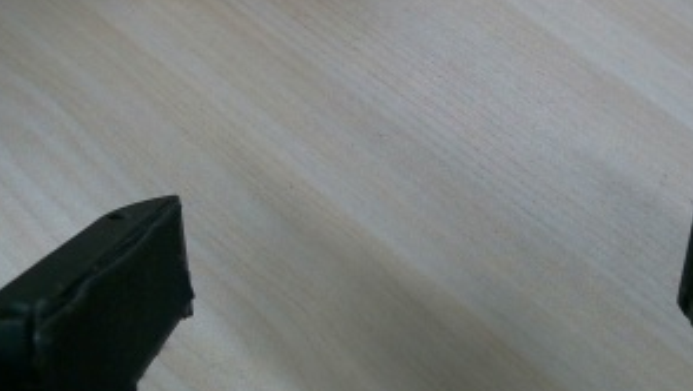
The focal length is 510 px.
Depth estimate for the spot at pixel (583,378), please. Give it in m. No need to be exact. 0.13
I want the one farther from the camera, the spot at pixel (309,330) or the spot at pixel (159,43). spot at pixel (159,43)
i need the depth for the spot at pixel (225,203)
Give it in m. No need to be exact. 0.15
